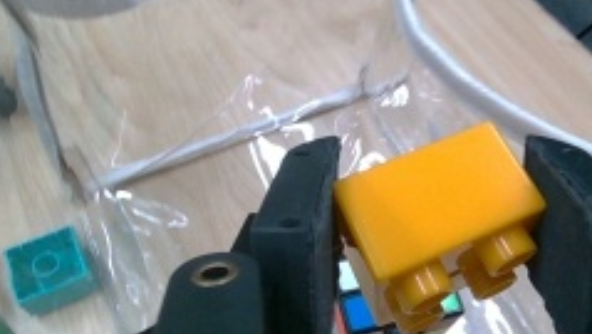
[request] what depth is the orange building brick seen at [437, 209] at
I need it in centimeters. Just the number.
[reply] 8.7
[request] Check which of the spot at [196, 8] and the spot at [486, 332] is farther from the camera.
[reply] spot at [196, 8]
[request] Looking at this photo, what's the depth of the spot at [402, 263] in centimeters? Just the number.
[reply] 8.4
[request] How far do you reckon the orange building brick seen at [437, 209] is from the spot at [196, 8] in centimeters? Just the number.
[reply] 38.3
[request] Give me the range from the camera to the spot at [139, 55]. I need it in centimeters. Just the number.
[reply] 40.4
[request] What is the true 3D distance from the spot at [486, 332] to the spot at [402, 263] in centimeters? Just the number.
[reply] 23.8
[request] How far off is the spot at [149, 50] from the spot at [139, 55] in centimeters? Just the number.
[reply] 0.8
